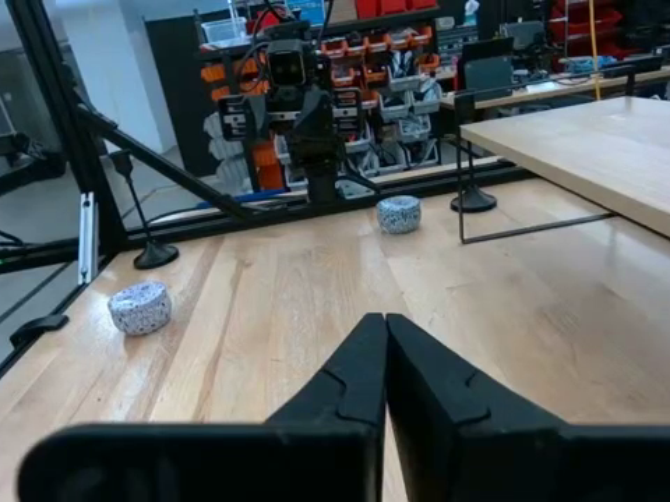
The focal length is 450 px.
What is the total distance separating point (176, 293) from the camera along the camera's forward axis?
616mm

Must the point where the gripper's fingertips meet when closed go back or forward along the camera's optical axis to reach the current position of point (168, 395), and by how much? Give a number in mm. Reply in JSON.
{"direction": "forward", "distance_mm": 316}

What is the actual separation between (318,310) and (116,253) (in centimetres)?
45.2

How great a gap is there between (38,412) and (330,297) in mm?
316

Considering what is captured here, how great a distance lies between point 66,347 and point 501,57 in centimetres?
226.2

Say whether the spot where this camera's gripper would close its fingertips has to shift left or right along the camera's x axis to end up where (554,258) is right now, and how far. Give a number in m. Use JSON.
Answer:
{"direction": "right", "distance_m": 0.243}

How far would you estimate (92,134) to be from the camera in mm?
702

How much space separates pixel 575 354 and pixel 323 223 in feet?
1.515

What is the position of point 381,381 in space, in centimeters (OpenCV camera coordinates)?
(0.7, 2.1, 7.1)

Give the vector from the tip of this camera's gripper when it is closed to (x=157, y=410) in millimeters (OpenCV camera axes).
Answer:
(-172, 125, 297)

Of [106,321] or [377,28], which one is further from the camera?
[377,28]

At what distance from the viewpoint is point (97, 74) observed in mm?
4265

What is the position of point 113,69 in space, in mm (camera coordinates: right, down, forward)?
(-2101, -1728, 4283)

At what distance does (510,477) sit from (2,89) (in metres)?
5.322

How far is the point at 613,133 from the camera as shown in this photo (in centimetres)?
44.8

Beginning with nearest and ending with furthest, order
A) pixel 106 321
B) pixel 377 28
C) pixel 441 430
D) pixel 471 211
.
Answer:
pixel 441 430 < pixel 106 321 < pixel 471 211 < pixel 377 28

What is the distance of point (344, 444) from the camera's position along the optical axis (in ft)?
0.113

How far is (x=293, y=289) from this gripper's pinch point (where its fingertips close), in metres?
0.463

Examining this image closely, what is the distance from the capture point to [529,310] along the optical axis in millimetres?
439

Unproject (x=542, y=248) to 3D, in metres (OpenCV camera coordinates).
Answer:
(0.251, -0.002, 0.544)

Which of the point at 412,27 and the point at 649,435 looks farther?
the point at 412,27

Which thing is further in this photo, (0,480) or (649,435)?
(0,480)

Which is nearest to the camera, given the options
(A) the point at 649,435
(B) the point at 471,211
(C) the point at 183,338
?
(A) the point at 649,435

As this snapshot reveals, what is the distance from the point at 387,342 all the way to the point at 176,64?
3.999 meters

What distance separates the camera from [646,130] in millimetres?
440

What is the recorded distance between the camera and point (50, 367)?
50.3 cm

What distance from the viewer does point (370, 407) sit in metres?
0.062
